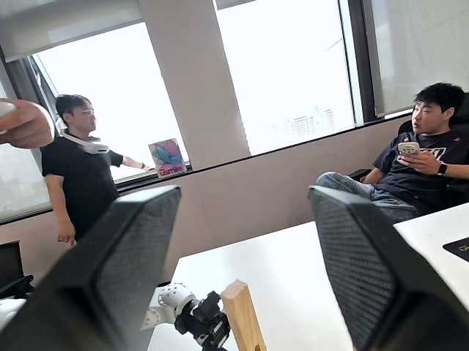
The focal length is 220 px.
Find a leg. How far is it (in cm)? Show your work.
Pixel: (335, 180)
Edges: (319, 176), (373, 191)
Size in the image = √((373 - 319)² + (191 - 176)²) = 56 px
True size ≈ 36.1 cm
Depth = focal length × true size / size in the image = 220 × 36.1 / 56 = 141.8 cm
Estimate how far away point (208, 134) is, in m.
1.805
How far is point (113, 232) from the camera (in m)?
0.064
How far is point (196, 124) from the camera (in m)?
1.785
